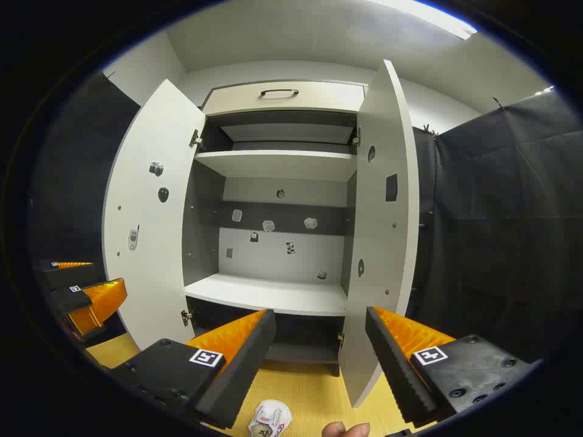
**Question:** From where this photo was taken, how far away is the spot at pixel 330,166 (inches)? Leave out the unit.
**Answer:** 22.3

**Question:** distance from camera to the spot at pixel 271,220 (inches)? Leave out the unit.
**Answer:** 29.9

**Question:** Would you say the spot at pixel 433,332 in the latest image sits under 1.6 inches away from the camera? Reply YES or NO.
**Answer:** NO

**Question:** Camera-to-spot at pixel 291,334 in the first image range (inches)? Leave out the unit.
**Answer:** 22.0

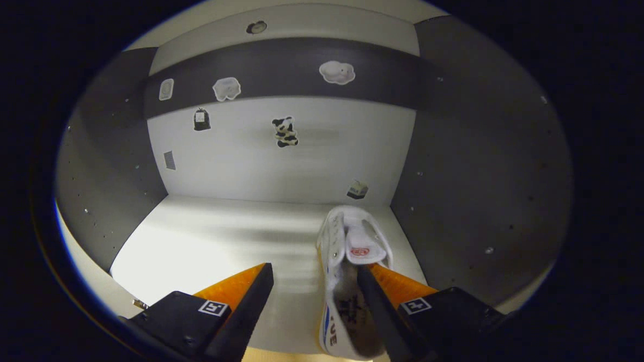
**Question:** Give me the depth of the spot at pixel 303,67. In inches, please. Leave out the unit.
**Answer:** 7.9

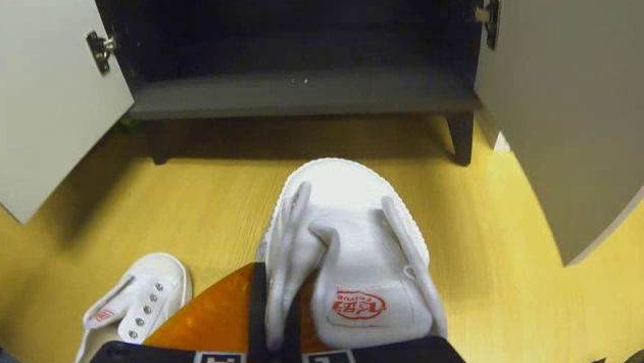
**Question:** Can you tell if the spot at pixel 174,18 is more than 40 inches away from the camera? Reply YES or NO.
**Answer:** NO

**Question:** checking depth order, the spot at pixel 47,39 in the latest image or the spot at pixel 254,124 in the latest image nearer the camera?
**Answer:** spot at pixel 47,39 in the latest image

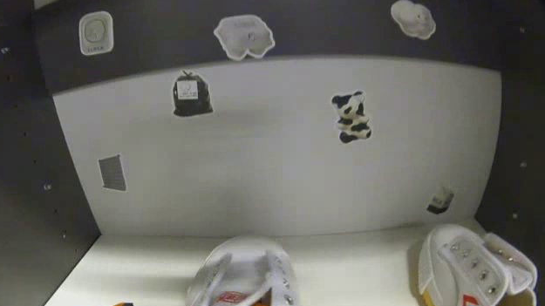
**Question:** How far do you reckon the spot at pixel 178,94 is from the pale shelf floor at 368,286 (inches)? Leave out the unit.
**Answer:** 10.9

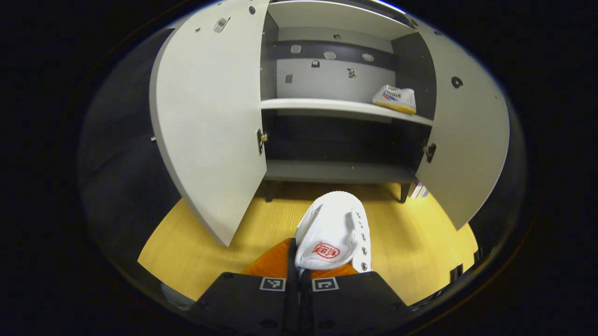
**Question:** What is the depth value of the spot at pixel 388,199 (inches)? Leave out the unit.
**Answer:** 17.6

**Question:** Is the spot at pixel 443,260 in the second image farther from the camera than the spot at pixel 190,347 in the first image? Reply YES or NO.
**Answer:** YES

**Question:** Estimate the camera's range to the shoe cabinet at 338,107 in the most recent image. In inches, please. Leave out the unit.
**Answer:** 11.5

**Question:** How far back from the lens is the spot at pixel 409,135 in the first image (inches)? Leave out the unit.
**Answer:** 7.9

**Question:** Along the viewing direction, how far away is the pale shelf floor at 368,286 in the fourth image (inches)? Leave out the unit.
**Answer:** 9.5

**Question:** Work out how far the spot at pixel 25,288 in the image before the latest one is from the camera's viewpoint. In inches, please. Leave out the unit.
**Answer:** 5.7

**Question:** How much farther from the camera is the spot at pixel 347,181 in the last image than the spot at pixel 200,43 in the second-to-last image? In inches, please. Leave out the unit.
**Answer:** 6.1

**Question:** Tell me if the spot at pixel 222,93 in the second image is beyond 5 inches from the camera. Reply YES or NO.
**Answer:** YES

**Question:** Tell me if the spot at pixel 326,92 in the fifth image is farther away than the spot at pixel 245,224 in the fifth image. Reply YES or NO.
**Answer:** YES

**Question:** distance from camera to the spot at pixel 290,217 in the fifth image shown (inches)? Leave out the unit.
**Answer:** 16.0

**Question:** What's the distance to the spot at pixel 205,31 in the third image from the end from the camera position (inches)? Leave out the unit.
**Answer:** 23.0

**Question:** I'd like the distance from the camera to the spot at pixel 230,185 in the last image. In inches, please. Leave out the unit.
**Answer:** 8.5

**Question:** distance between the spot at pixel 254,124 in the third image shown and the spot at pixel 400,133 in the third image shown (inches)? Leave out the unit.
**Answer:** 9.7

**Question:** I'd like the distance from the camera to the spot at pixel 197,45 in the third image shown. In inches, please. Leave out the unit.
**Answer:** 21.5

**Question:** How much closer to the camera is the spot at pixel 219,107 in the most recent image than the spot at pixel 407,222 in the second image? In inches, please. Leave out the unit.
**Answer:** 3.6

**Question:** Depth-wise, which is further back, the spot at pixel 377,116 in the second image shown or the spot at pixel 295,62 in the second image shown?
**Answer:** spot at pixel 377,116 in the second image shown

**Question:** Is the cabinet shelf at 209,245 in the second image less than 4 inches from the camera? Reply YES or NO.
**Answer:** NO

